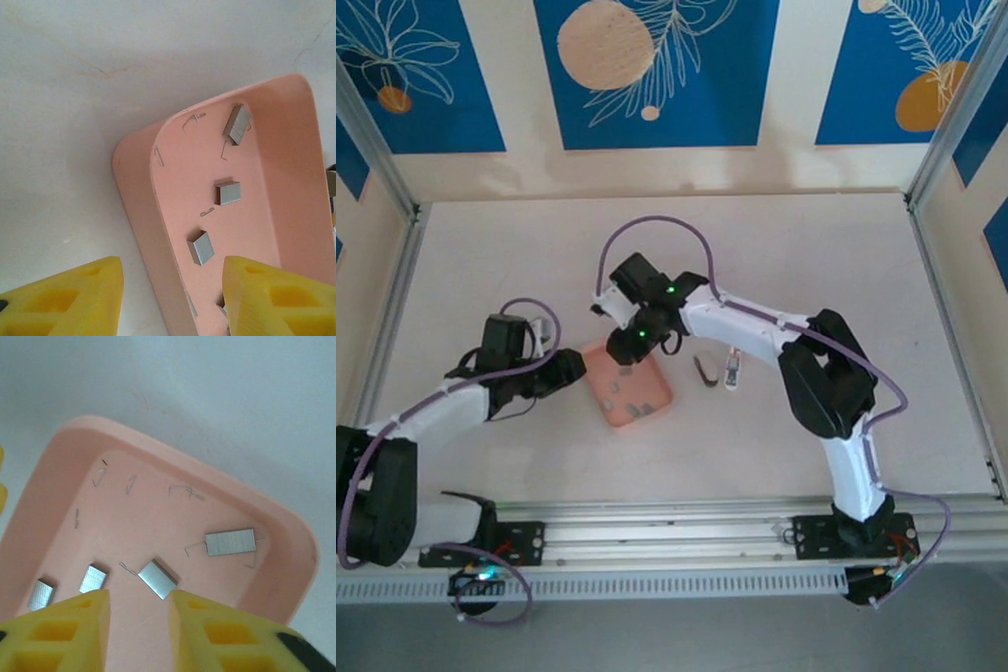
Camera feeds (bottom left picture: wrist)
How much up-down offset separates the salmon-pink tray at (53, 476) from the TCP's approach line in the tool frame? Go 2.0 cm up.
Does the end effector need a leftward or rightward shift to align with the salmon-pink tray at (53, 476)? The answer is left.
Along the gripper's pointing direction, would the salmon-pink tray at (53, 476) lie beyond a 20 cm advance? no
